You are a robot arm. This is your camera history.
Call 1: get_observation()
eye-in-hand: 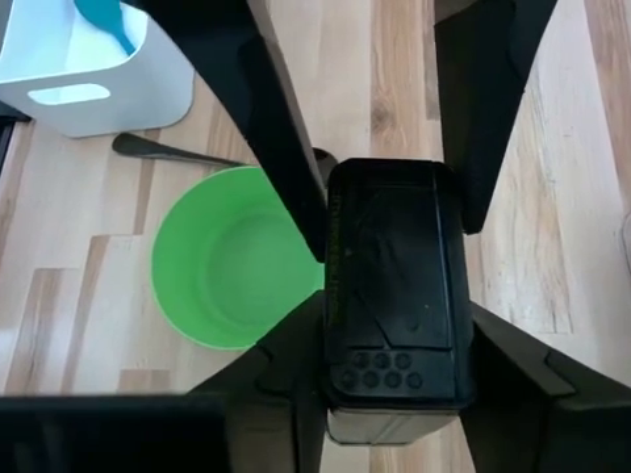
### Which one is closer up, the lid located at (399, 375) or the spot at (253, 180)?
The lid located at (399, 375)

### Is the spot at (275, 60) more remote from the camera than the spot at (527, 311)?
No

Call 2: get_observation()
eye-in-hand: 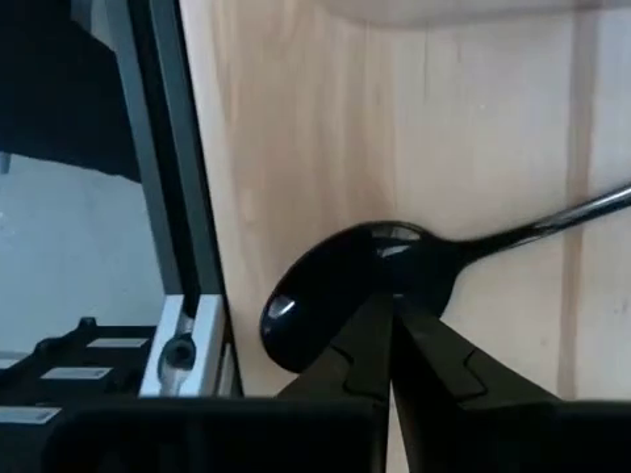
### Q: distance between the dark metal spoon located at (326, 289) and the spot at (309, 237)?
0.016 m

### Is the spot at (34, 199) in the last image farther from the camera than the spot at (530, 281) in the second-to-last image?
Yes

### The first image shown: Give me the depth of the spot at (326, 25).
0.372 m

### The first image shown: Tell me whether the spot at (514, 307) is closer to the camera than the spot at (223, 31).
No

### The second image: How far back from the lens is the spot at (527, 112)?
0.102 m

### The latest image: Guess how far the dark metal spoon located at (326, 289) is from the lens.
0.124 m

